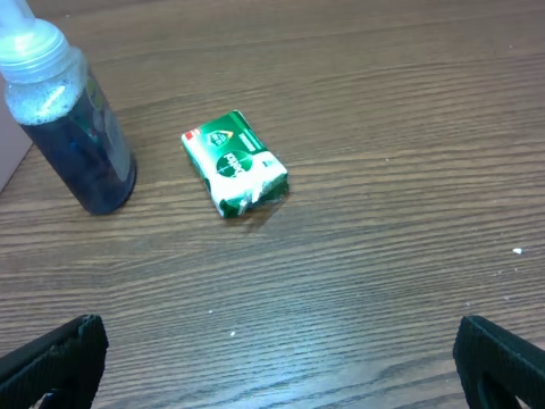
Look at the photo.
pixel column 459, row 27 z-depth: 17 inches
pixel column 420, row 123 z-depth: 13 inches
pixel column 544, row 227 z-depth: 10 inches
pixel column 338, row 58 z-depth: 16 inches
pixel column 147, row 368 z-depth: 8 inches
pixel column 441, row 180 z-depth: 11 inches
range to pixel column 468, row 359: 3 inches
